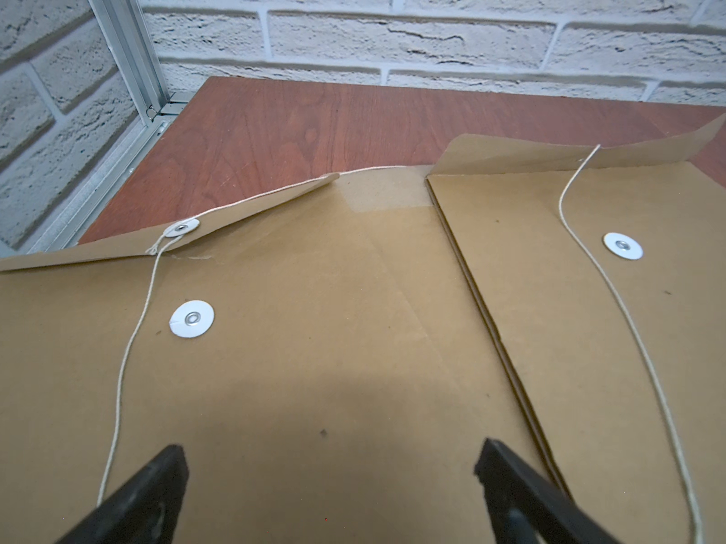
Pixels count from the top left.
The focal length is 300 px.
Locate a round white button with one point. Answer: (x=192, y=318)
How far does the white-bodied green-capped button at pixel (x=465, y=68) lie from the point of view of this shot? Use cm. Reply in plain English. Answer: I don't see a white-bodied green-capped button.
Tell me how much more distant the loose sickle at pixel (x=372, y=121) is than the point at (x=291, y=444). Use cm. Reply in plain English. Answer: There isn't a loose sickle in this view.
